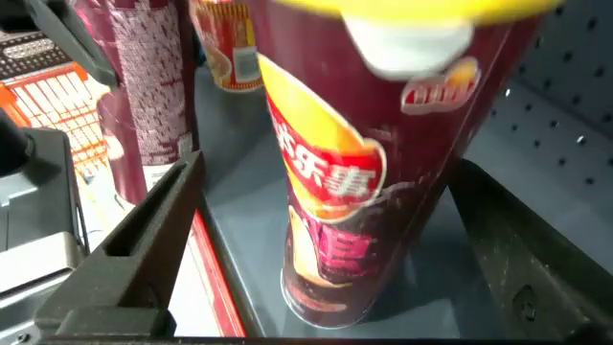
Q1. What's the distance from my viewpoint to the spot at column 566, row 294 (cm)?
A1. That's 6.7 centimeters.

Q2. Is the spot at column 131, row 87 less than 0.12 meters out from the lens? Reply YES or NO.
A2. NO

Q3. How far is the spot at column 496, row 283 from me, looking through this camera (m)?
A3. Approximately 0.090 meters.

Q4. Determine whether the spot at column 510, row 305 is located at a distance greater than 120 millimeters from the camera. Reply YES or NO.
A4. NO

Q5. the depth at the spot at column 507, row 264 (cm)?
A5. I'd estimate 8.6 centimeters.

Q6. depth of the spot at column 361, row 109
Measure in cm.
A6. Its depth is about 6.6 centimeters.

